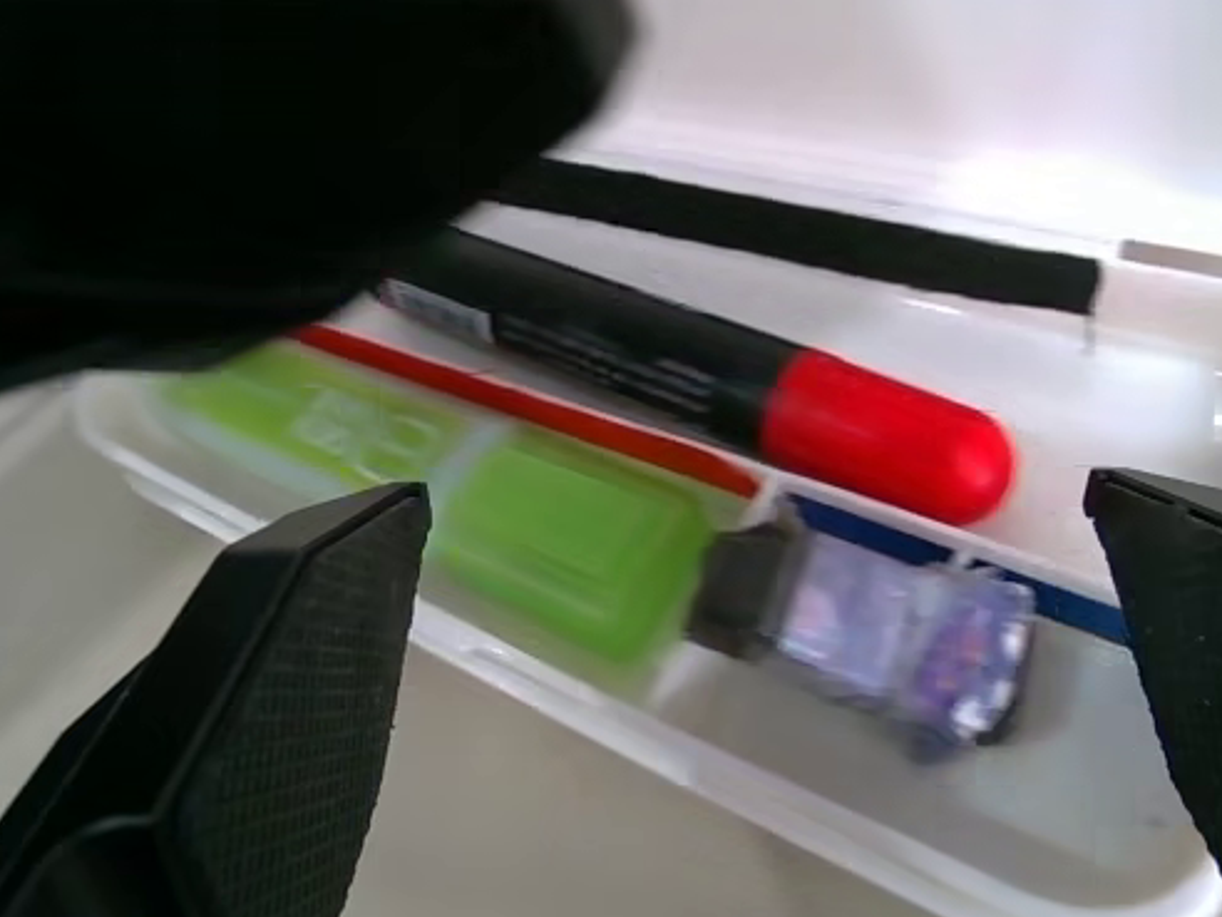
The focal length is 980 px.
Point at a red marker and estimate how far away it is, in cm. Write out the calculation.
Pixel: (801, 408)
Edge pixels: (682, 422), (721, 320)
Size in the image = sqrt((721 - 682)^2 + (422 - 320)^2) = 109 px
Physical size ≈ 1.7 cm
Depth = focal length * physical size / size in the image = 980 * 1.7 / 109 = 15.3 cm
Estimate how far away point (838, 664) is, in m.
0.12
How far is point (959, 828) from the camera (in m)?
0.12
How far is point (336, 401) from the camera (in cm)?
17.4
